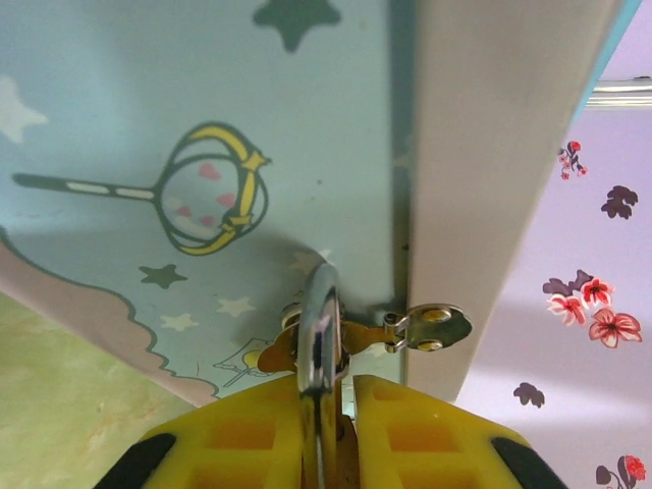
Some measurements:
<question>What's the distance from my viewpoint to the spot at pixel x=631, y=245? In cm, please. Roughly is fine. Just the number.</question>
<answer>62</answer>
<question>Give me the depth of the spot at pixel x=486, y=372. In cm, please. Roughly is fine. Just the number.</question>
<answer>61</answer>
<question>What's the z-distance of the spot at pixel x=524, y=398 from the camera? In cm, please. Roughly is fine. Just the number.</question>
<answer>59</answer>
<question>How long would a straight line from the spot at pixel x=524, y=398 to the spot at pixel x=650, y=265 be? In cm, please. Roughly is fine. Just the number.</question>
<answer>28</answer>
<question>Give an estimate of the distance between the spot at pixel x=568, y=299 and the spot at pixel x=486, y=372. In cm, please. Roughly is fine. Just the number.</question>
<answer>17</answer>
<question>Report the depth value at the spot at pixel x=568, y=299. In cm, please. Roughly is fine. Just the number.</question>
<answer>61</answer>
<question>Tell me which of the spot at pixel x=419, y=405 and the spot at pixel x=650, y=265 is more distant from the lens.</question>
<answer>spot at pixel x=650, y=265</answer>
